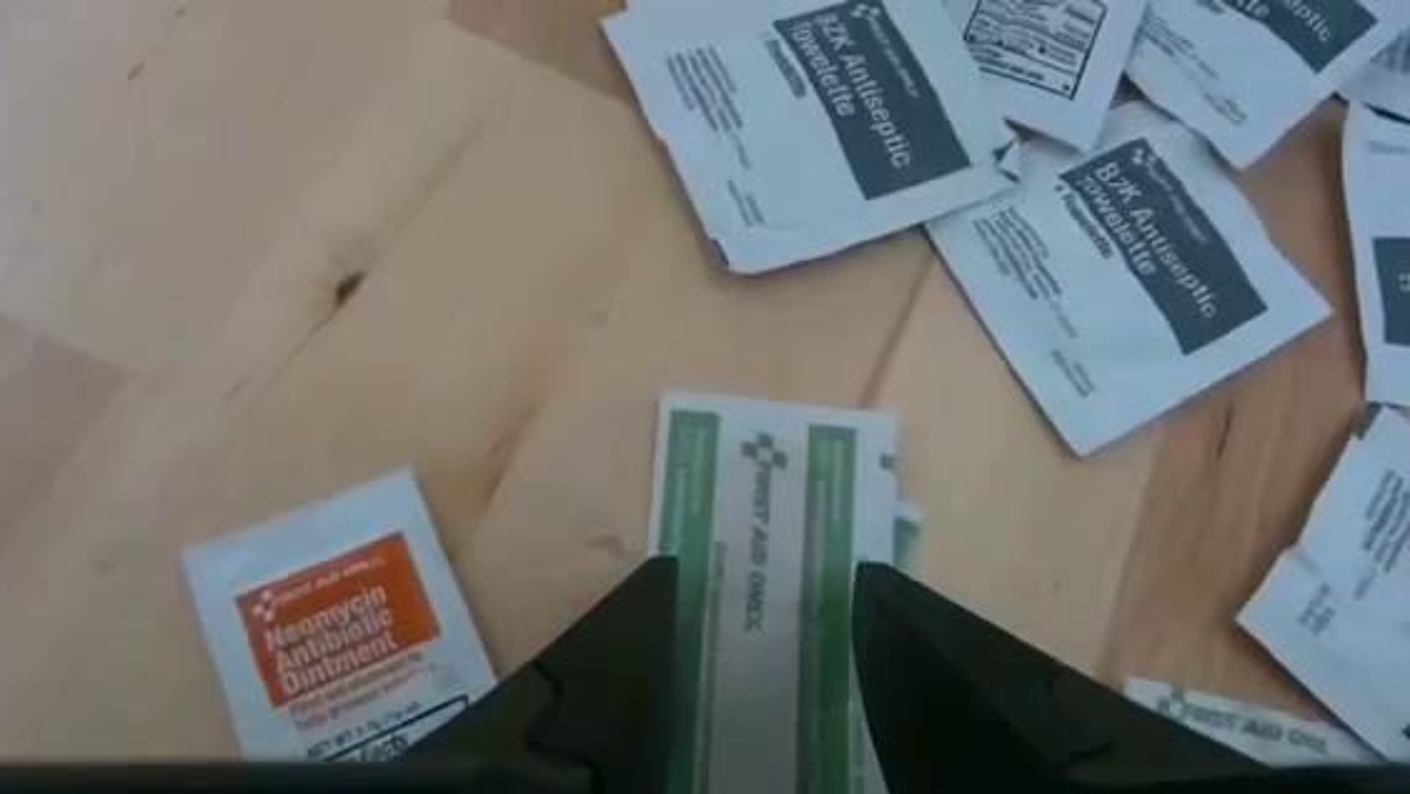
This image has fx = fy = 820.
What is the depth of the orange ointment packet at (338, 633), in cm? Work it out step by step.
Actual size: about 3.2 cm
Endpoints: (219, 678), (458, 588)
Size in pixels = sqrt((458 - 219)^2 + (678 - 588)^2) = 255 px
Distance from the camera = focal length * actual size / size in pixels = 820 * 3.2 / 255 = 10.3 cm
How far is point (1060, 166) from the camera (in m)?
0.138
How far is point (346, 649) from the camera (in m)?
0.106
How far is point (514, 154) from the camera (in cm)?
12.8
